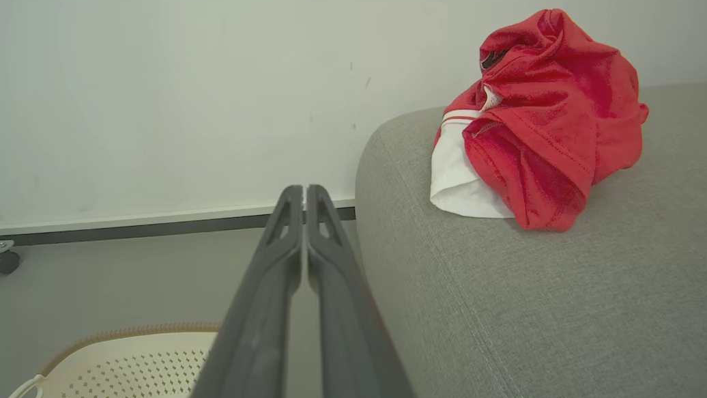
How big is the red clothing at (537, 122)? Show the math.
Actual size ≈ 15.6 cm
Opposite edges: (482, 178), (613, 47)
Apparent size = √((613 - 482)² + (178 - 47)²) = 185 px
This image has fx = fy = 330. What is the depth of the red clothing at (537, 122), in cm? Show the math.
Distance from the camera = focal length × actual size / apparent size = 330 × 15.6 / 185 = 27.8 cm
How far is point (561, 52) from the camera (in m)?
0.288
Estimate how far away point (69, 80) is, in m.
0.641
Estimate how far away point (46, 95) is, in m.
0.656
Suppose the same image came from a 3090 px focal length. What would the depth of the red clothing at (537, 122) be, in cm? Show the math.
Distance from the camera = focal length × actual size / apparent size = 3090 × 15.6 / 185 = 260.6 cm
